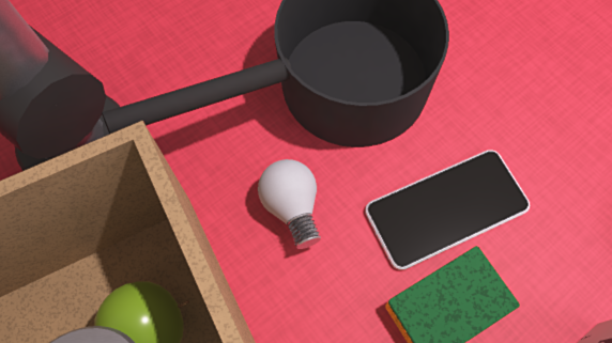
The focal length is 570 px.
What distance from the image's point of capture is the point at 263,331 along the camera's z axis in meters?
0.529

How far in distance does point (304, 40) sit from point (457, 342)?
1.201 ft

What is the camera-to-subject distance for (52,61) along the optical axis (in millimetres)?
456

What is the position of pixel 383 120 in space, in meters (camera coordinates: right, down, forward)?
(0.076, -0.050, 0.546)

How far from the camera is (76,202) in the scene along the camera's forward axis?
458 millimetres

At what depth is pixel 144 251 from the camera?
0.557 metres

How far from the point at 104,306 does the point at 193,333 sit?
90mm

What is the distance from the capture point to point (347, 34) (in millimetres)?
652

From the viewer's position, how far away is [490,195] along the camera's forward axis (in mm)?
569

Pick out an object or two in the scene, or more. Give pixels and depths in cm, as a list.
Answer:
- sponge [450,306]: 50.7 cm
- pot [337,53]: 64.2 cm

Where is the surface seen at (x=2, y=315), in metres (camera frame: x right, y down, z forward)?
(-0.280, 0.134, 0.536)

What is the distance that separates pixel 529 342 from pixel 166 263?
35.2cm

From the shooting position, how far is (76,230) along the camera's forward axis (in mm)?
499

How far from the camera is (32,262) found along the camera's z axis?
51.2cm
